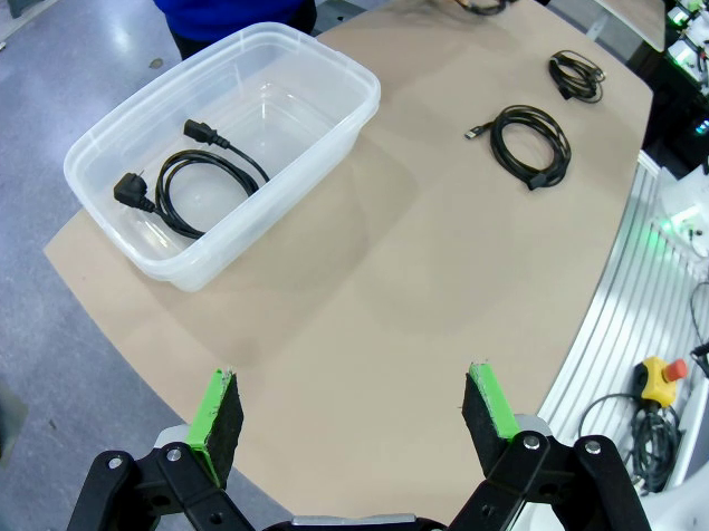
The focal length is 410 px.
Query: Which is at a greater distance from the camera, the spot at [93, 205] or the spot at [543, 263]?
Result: spot at [543, 263]
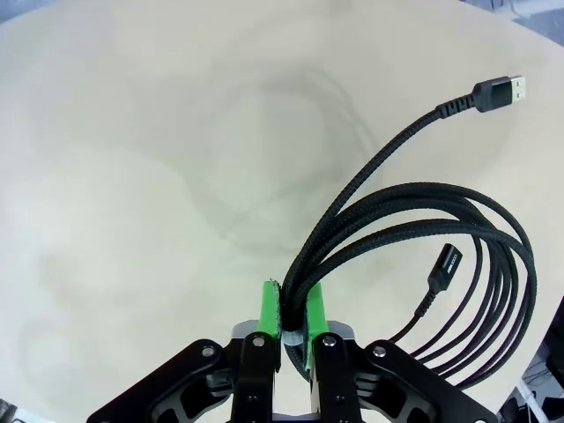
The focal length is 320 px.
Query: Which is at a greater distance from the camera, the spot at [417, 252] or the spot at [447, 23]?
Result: spot at [417, 252]
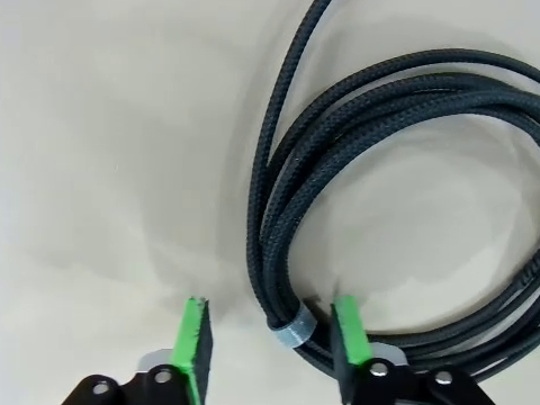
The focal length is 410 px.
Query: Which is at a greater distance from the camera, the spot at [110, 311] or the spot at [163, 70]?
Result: spot at [110, 311]
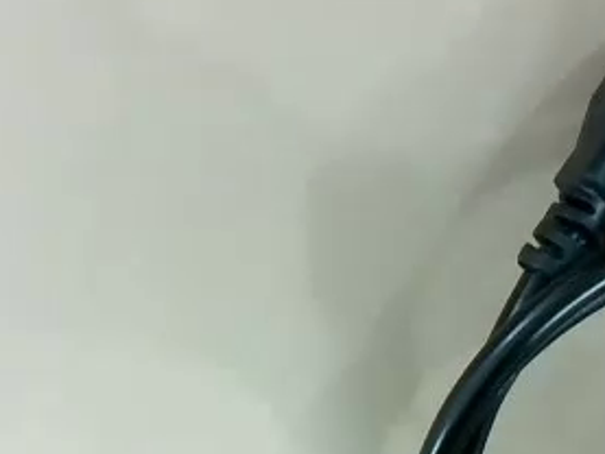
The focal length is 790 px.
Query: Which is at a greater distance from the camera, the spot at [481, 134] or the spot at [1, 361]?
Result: spot at [1, 361]
